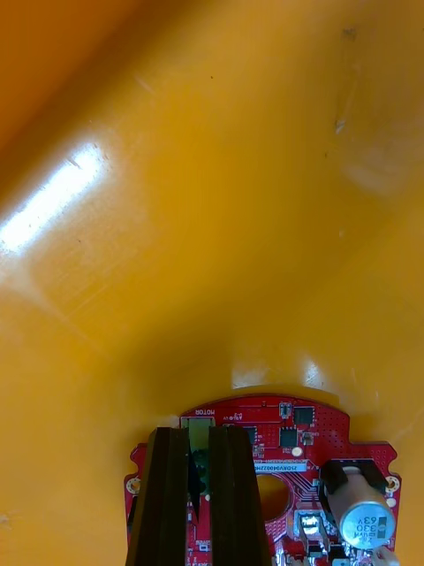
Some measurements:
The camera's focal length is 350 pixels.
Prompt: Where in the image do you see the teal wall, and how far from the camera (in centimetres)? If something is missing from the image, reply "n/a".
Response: n/a

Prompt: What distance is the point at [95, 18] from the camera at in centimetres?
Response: ~7.3 centimetres

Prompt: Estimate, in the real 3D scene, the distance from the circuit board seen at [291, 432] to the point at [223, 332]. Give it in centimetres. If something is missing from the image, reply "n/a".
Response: ~4.1 centimetres

